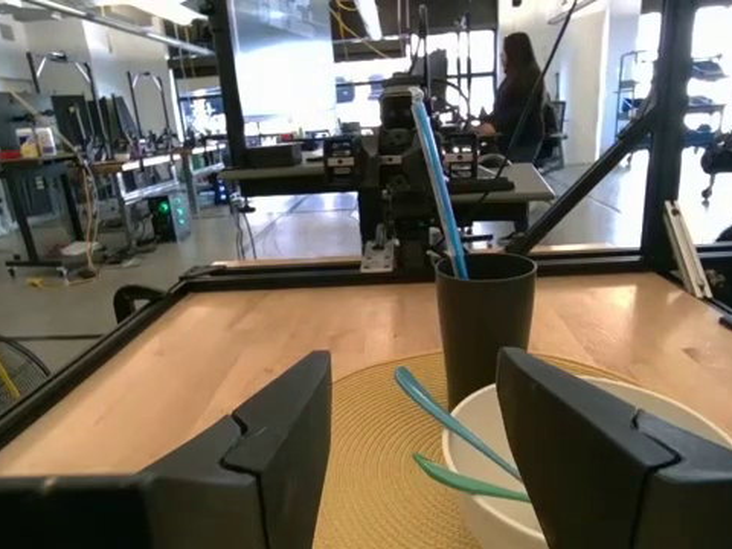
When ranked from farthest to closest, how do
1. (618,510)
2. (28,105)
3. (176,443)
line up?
(28,105) → (176,443) → (618,510)

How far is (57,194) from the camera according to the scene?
4.422 meters

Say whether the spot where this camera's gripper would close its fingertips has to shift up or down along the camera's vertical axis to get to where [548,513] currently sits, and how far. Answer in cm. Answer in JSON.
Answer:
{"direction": "down", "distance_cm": 2.0}

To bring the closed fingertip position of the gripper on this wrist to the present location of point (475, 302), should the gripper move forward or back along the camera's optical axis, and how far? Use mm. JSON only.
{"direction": "forward", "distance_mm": 248}

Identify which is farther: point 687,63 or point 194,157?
point 194,157

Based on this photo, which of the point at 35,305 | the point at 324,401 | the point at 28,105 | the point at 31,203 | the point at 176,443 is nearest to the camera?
the point at 324,401

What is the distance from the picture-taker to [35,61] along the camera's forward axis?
4588mm

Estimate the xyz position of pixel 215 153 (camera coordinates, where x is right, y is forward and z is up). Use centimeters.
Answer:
(-173.7, 570.3, 139.7)

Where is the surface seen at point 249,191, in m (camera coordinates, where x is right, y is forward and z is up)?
(-0.282, 1.193, 0.200)

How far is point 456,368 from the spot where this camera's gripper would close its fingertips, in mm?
292

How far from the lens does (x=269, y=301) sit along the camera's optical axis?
724 millimetres

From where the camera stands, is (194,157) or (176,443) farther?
(194,157)

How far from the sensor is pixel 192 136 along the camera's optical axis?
5250mm

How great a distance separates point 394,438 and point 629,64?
569.1cm

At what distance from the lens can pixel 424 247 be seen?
2.487ft

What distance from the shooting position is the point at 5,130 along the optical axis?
3.662 metres

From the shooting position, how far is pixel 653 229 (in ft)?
2.322

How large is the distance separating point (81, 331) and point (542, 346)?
2863 millimetres

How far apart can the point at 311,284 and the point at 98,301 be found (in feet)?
9.724

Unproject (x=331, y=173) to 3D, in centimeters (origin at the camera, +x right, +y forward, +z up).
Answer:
(-4.2, 60.4, 12.3)

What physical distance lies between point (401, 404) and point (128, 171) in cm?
480.4

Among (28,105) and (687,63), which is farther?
(28,105)

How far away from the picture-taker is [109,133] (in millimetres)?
4521

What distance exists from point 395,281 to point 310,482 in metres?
0.680

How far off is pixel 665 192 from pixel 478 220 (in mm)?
443

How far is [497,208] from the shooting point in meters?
1.070

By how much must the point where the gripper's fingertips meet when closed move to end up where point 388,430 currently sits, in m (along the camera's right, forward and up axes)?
(0.008, 0.294, -0.108)
